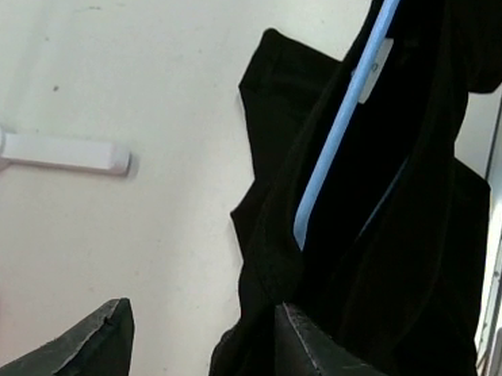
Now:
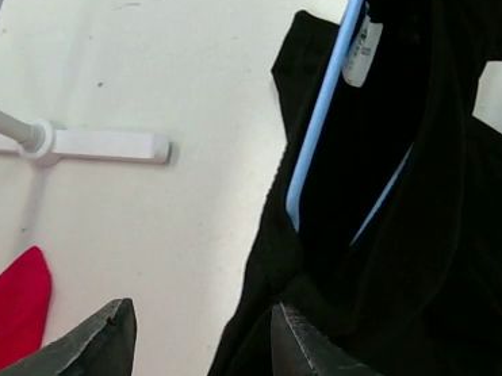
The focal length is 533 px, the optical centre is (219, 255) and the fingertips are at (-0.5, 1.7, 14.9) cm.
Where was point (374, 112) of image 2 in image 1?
[370, 132]
